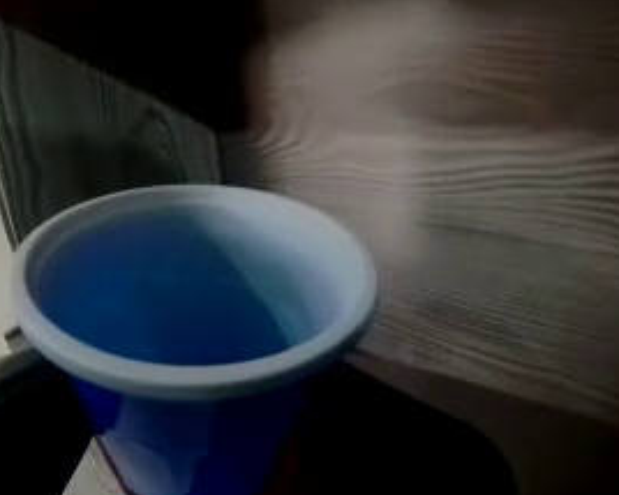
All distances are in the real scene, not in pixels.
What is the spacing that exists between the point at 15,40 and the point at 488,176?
0.689 ft

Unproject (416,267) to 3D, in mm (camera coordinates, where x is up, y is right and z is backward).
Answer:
(-9, 46, -155)

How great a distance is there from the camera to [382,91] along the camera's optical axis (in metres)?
0.134

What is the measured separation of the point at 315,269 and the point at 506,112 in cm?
8.4

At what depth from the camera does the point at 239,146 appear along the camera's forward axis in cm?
19.8

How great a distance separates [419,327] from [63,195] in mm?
184

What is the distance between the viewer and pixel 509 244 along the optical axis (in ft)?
0.417

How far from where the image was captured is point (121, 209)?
0.083 m

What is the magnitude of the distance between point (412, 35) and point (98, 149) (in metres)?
0.157

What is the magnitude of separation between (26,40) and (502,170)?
0.686 feet

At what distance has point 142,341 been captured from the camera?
0.316ft

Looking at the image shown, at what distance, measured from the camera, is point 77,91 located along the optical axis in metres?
0.136

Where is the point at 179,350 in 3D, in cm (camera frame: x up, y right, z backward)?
(-3.4, -4.0, -10.5)

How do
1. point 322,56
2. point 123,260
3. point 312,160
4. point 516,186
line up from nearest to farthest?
point 123,260
point 516,186
point 322,56
point 312,160

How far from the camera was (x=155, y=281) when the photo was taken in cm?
9.4

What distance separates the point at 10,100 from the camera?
0.111m

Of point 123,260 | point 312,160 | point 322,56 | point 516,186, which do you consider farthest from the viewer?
point 312,160

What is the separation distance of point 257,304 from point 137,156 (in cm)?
12.4

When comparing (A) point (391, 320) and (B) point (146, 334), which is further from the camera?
(A) point (391, 320)

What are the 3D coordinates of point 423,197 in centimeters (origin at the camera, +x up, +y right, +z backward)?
(1.9, 4.6, -14.2)

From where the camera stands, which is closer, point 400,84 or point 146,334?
point 146,334

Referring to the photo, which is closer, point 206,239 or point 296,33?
point 206,239

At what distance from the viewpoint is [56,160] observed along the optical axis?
137 millimetres
